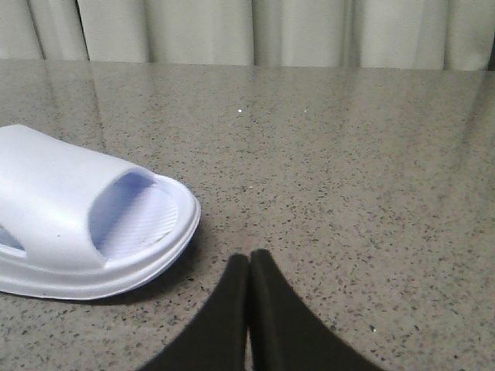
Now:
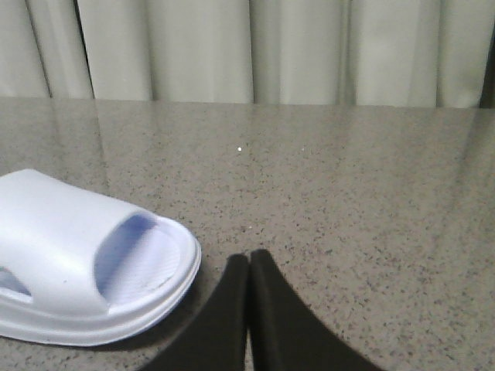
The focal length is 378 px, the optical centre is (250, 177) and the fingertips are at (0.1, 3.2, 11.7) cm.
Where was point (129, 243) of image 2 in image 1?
[126, 200]
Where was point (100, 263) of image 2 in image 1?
[97, 219]
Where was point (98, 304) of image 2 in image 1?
[94, 259]
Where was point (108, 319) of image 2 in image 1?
[105, 273]
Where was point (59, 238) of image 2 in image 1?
[53, 194]
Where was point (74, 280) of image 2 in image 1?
[69, 235]
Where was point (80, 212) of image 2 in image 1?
[73, 168]
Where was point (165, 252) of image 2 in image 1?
[163, 209]
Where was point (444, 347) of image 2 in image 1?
[448, 302]
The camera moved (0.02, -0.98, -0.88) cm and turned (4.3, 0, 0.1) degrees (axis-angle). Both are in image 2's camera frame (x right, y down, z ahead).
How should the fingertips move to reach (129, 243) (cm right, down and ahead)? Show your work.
Same point in image 1: (126, 200)
Lens distortion: small
Without the rotation = (126, 200) rotated by (-4.3, 0, -0.1) degrees = (125, 229)
Shift in y = 229 - 243 = -14 px
Pixels from centre = 229 - 177 = 52 px
Depth = (focal length * move down - pixels from centre * move ahead) / shift = (378 * (-0.98) - 52 * (-0.88)) / (-14) = (-370.44 - (-45.76)) / (-14) = -324.68 / (-14) = 23.2 cm
Right of the camera = (x - centre x) * depth / focal length = (129 - 250) * 23.2 / 378 = -7.4 cm
Down from the camera = (y - centre y) * depth / focal length = (243 - 177) * 23.2 / 378 = 4.1 cm
Offset = (right, down, depth) - fingertips = (-7.4, 4.1, 23.2) - (0.1, 3.2, 11.7) = (-7.5, 0.9, 11.5) cm
Between the fingers? no
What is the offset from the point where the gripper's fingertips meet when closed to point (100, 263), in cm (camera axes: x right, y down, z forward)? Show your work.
Same point in image 1: (97, 219)
Lens distortion: small
Without the rotation = (97, 219) rotated by (-4.3, 0, -0.1) degrees = (95, 248)
Shift in y = 248 - 263 = -15 px
Pixels from centre = 248 - 177 = 71 px
Depth = (focal length * move down - pixels from centre * move ahead) / shift = (378 * (-0.98) - 71 * (-0.88)) / (-15) = (-370.44 - (-62.48)) / (-15) = -307.96 / (-15) = 20.5 cm
Right of the camera = (x - centre x) * depth / focal length = (100 - 250) * 20.5 / 378 = -8.1 cm
Down from the camera = (y - centre y) * depth / focal length = (263 - 177) * 20.5 / 378 = 4.7 cm
Offset = (right, down, depth) - fingertips = (-8.1, 4.7, 20.5) - (0.1, 3.2, 11.7) = (-8.2, 1.5, 8.8) cm
Between the fingers? no
